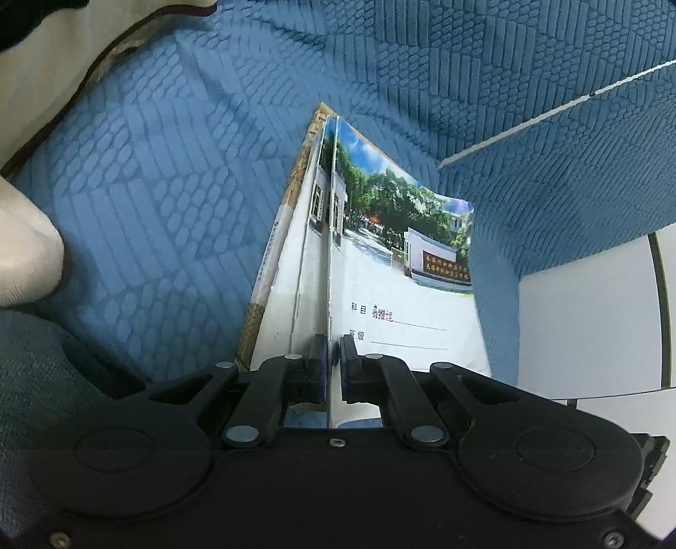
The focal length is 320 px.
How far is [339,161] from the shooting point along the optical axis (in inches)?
8.01

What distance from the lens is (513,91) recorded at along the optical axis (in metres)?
0.308

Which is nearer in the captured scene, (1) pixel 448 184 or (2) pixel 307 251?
(2) pixel 307 251

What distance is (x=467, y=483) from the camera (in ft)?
0.142

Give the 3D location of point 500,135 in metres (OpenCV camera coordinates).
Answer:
(0.224, -0.182, 0.364)

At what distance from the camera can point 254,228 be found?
21.9 cm

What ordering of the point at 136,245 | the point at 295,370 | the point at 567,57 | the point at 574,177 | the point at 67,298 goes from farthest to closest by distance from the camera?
1. the point at 574,177
2. the point at 567,57
3. the point at 136,245
4. the point at 67,298
5. the point at 295,370

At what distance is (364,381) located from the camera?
10.2 centimetres

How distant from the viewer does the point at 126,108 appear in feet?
0.532

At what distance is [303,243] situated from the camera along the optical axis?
18.4 centimetres

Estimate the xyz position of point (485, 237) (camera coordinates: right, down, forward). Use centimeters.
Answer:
(25.5, -5.5, 50.1)

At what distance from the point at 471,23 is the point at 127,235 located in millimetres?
393

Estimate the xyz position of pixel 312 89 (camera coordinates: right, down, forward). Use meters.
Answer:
(-0.025, -0.184, 0.289)

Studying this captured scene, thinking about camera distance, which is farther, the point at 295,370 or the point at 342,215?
the point at 342,215

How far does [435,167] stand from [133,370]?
1.376 feet

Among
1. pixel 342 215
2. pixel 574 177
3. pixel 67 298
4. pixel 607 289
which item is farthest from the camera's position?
pixel 607 289

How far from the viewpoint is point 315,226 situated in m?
0.191

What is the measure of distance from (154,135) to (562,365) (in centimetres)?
79.3

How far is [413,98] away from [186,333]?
1.210ft

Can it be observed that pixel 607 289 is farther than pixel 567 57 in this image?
Yes

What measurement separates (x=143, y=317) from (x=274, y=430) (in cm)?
13.6

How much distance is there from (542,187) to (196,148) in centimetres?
45.9

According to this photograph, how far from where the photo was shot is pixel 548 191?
0.401 metres
